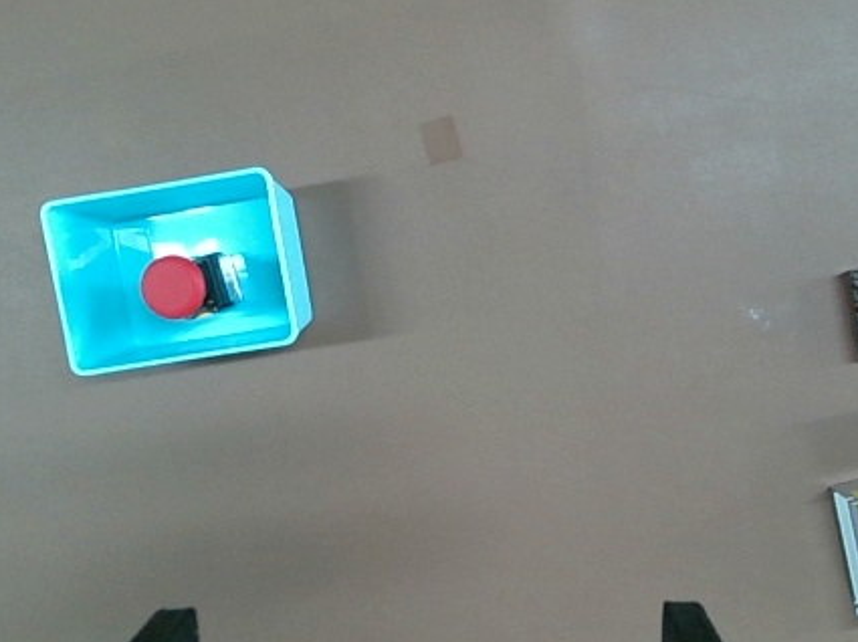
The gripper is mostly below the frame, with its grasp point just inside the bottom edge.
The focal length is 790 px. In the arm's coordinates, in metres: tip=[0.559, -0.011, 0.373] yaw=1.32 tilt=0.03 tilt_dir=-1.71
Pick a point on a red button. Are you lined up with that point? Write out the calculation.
Red button: pixel (176, 289)
Spot straight below the gripper: (490, 366)
Error right in the picture ~ -0.183 m
Error up in the picture ~ 0.061 m
Picture right, in the arm's axes = (cos(yaw), sin(yaw)) = (cos(1.32), sin(1.32)) = (0.248, 0.969)
Picture up, in the arm's axes = (-sin(yaw), cos(yaw)) = (-0.969, 0.248)
Move = error right * picture right + error up * picture up = -0.183 * (0.248, 0.969) + 0.061 * (-0.969, 0.248) = (-0.104, -0.162) m
Goal = tip + move = (0.559, -0.011) + (-0.104, -0.162) = (0.455, -0.173) m
Length of the move = sqrt((-0.104)**2 + (-0.162)**2) = 0.193 m
Lined up (within 0.02 m)? 0.193 >= 0.02, so no
